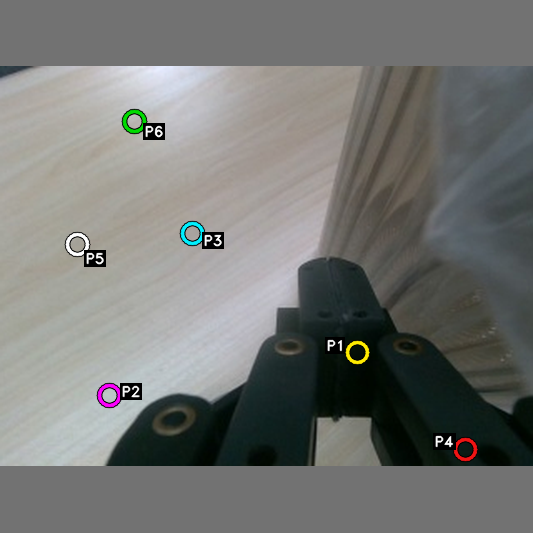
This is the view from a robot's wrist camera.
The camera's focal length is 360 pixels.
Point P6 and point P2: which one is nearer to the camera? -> Point P2
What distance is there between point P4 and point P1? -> 0.034 meters
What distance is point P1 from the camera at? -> 0.079 meters
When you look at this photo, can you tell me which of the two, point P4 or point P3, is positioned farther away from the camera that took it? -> Point P3
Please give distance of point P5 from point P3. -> 0.082 meters
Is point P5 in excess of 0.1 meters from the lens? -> Yes
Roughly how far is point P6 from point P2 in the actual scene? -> 0.223 meters
